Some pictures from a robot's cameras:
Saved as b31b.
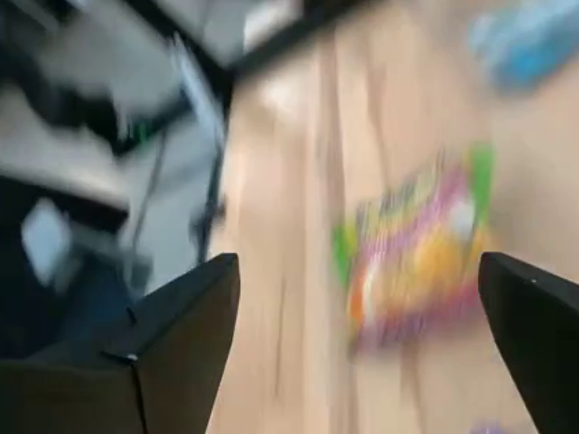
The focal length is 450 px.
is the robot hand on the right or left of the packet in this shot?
left
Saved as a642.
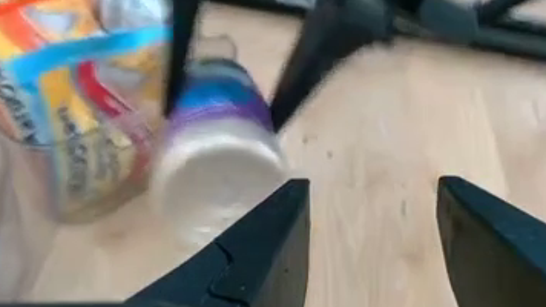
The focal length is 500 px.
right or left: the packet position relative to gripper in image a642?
left
